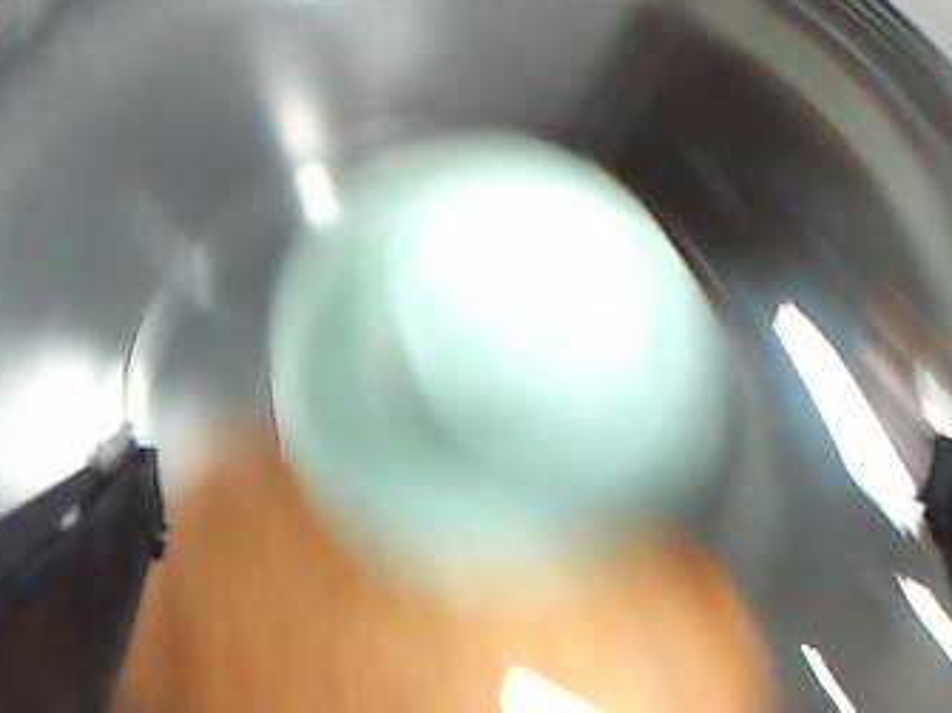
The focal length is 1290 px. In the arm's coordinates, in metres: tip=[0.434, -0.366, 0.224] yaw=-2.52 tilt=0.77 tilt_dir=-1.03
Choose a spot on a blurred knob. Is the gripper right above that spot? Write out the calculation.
Blurred knob: pixel (501, 350)
Where the gripper would land: (544, 510)
Gap right in the image ≈ -0.005 m
Gap up in the image ≈ 0.015 m
Image right, in the arm's axes = (cos(yaw), sin(yaw)) = (cos(-2.52), sin(-2.52)) = (-0.813, -0.582)
Image up, in the arm's axes = (-sin(yaw), cos(yaw)) = (0.582, -0.813)
Move = gap right × image right + gap up × image up = -0.005 × (-0.813, -0.582) + 0.015 × (0.582, -0.813) = (0.013, -0.009) m
Target = tip + move = (0.434, -0.366) + (0.013, -0.009) = (0.447, -0.375) m
Distance to move = √(0.013² + (-0.009)²) = 0.016 m
Lined up (within 0.02 m)? 0.016 < 0.02, so yes
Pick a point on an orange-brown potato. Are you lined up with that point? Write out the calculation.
Orange-brown potato: pixel (453, 666)
Where the gripper would land: (544, 510)
Gap right in the image ≈ -0.009 m
Gap up in the image ≈ -0.014 m
Image right, in the arm's axes = (cos(yaw), sin(yaw)) = (cos(-2.52), sin(-2.52)) = (-0.813, -0.582)
Image up, in the arm's axes = (-sin(yaw), cos(yaw)) = (0.582, -0.813)
Move = gap right × image right + gap up × image up = -0.009 × (-0.813, -0.582) + (-0.014) × (0.582, -0.813) = (-0.001, 0.017) m
Target = tip + move = (0.434, -0.366) + (-0.001, 0.017) = (0.433, -0.349) m
Distance to move = √((-0.001)² + 0.017²) = 0.017 m
Lined up (within 0.02 m)? 0.017 < 0.02, so yes
